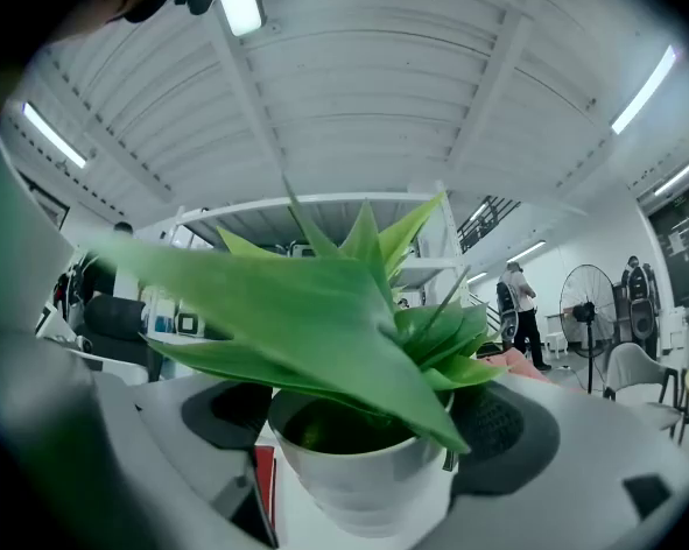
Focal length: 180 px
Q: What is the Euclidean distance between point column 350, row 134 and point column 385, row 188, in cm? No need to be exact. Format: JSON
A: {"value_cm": 73}
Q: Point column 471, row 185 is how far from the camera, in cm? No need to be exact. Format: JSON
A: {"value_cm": 170}
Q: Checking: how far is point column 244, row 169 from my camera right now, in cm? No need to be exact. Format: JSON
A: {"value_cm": 188}
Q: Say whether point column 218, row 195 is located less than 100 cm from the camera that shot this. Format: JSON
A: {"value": false}
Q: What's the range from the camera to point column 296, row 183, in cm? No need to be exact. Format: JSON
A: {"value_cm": 205}
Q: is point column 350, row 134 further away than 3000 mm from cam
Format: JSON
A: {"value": false}
